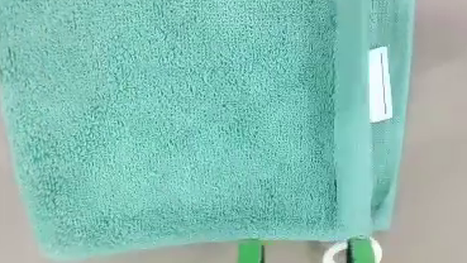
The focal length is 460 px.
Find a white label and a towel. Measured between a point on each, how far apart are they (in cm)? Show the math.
White label: at (380, 85), depth ≈ 19.1 cm
Towel: at (176, 56), depth ≈ 17.8 cm
Gap across the image ≈ 8.5 cm
Depth gap = 19.1 - 17.8 = 1.3 cm
Total distance = √(gap across the image² + depth gap²) = √(8.5² + 1.3²) = 8.6 cm
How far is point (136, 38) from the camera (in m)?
0.173
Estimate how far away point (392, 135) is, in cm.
20.1
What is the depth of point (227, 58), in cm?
18.0
